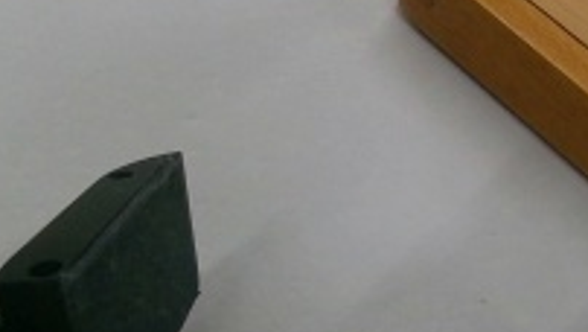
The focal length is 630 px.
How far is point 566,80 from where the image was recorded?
0.119m

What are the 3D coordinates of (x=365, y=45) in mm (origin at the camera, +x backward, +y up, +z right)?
(-147, 28, 17)

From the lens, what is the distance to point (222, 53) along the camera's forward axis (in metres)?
0.145

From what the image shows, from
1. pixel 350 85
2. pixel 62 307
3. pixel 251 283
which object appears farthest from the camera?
pixel 350 85

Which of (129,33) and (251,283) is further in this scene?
(129,33)

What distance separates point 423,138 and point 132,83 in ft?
0.206

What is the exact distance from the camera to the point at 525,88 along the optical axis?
129mm

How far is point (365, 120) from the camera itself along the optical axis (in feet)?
0.447

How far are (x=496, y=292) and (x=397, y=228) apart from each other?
2.3 centimetres

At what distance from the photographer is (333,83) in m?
0.141

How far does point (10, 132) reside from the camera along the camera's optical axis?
0.134 m

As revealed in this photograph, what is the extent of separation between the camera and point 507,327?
11.3cm

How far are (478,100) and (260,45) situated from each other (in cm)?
5.1

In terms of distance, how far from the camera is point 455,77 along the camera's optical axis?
14.3cm

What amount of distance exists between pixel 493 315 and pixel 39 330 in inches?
3.09

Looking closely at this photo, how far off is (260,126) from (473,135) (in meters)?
0.046

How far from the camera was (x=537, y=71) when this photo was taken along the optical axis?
0.407 feet

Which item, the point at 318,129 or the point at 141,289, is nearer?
the point at 141,289

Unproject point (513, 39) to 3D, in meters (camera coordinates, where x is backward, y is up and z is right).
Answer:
(-0.125, 0.026, 0.044)

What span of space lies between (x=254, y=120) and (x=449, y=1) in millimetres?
49

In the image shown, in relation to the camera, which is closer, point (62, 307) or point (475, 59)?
point (62, 307)

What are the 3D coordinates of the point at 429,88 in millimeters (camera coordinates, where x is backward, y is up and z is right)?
(-141, 17, 31)

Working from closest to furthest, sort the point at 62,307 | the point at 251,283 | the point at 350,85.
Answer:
the point at 62,307, the point at 251,283, the point at 350,85
